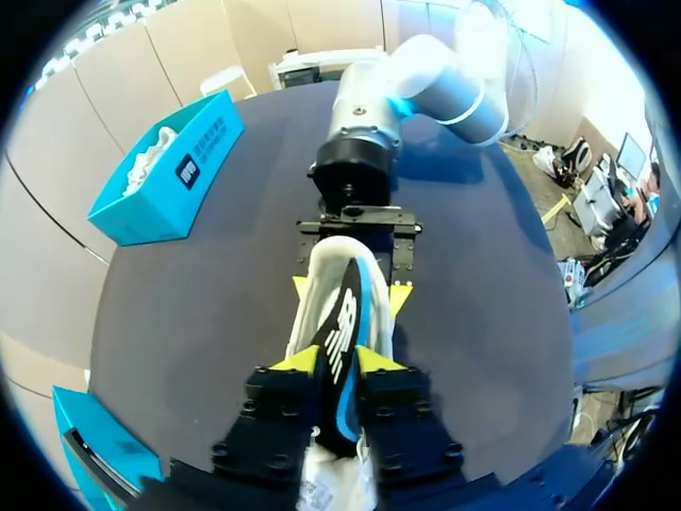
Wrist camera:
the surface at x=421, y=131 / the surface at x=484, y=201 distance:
21.5 centimeters.
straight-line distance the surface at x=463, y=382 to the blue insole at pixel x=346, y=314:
19.0 centimeters.
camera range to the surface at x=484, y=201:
30.4 centimeters.
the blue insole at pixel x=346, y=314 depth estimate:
12.2 centimeters.
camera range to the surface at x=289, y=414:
6.6 centimeters.
